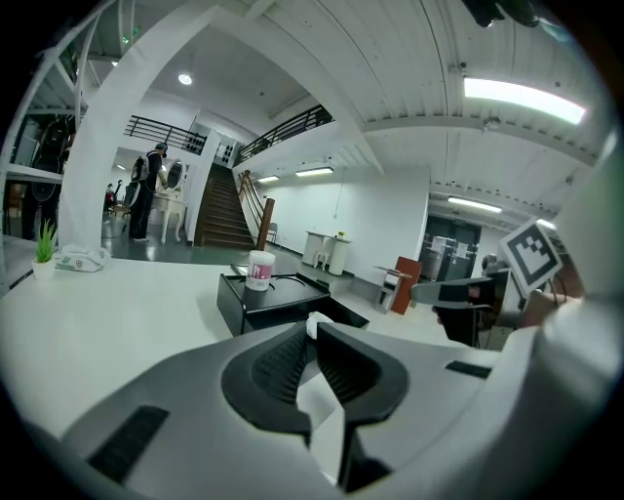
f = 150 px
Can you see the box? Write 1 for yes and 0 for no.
1
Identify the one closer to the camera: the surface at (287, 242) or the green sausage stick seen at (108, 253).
Green sausage stick not found.
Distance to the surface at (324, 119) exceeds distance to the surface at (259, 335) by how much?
~8.3 ft.
